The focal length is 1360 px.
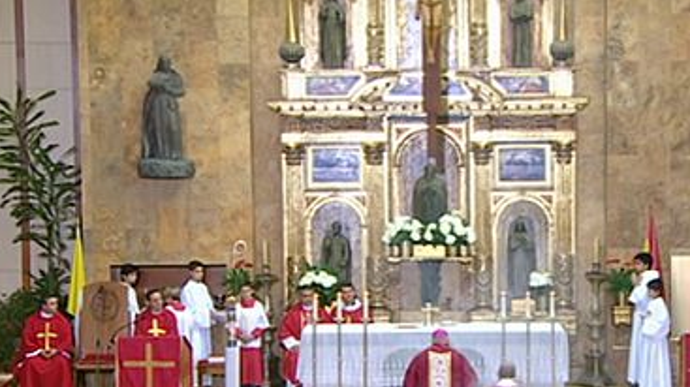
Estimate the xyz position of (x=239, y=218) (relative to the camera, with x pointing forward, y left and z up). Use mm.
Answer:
(16599, 1276, -311)

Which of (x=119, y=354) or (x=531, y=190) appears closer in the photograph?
(x=119, y=354)

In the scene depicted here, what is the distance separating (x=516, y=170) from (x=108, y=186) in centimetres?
493

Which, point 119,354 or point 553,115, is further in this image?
point 553,115

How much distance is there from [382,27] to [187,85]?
247 centimetres

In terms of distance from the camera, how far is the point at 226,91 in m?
16.7

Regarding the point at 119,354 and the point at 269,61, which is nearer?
the point at 119,354

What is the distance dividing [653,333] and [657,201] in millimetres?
1977

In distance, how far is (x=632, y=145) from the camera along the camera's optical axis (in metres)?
16.4

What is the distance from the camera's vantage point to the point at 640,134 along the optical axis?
1645 centimetres

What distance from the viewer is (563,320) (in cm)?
1613

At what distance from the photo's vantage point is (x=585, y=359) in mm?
16338

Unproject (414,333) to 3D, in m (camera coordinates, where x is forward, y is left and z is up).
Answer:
(14.48, -0.74, -1.50)

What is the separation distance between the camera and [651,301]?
49.8 ft

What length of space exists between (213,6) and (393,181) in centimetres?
304

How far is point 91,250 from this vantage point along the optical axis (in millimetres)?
16473

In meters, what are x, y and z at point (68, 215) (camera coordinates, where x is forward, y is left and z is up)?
(16.89, 3.38, -0.27)

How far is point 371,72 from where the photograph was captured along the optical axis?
54.1 feet

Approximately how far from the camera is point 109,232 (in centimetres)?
1652

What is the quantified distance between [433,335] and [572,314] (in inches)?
127

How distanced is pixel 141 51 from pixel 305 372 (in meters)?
4.70
